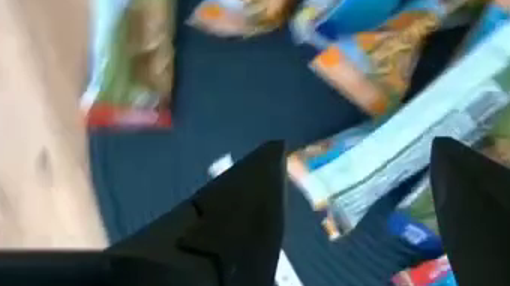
In the end effector frame, the vertical misalignment between the approach axis and the white label strip seen at [290, 285] is 0.112 meters down.
The forward distance from the fingertips along the approach axis to the white label strip seen at [290, 285] is 0.082 meters.
In this image, the white label strip seen at [290, 285] sits on the gripper's left.
